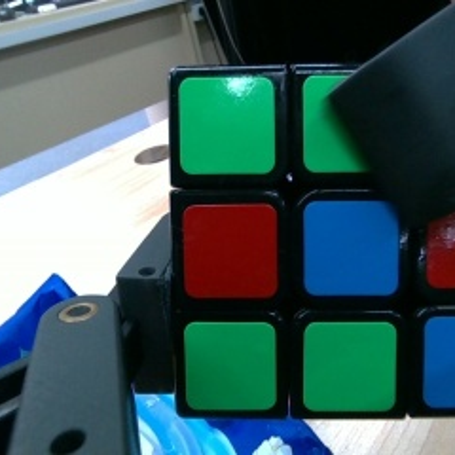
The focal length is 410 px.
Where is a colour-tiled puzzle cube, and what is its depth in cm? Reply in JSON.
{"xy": [349, 313], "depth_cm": 6.8}
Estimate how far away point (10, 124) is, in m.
1.387
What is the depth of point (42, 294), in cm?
22.1
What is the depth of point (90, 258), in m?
0.316
